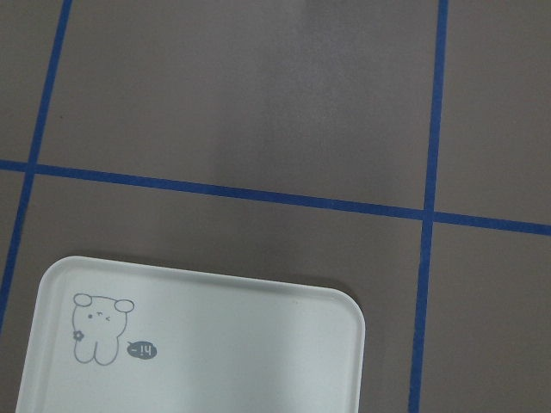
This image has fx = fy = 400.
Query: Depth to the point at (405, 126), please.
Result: 15.8 inches
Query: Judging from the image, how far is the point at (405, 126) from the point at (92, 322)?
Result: 14.3 inches
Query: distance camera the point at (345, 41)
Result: 16.3 inches
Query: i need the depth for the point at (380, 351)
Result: 14.6 inches
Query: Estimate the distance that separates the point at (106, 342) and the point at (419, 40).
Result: 17.1 inches
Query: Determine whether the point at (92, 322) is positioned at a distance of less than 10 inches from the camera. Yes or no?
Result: No
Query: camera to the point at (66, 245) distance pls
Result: 15.5 inches
